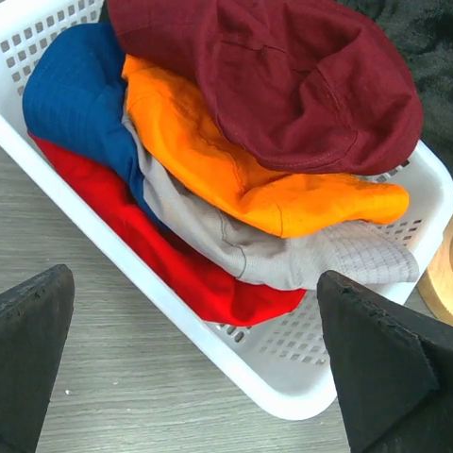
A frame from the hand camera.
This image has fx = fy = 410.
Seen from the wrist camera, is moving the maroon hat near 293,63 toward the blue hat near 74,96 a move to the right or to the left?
left
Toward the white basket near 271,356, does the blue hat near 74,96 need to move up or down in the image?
down
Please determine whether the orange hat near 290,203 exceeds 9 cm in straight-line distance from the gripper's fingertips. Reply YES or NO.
YES
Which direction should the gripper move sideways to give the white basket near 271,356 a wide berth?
left
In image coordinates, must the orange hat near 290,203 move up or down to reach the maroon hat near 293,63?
up
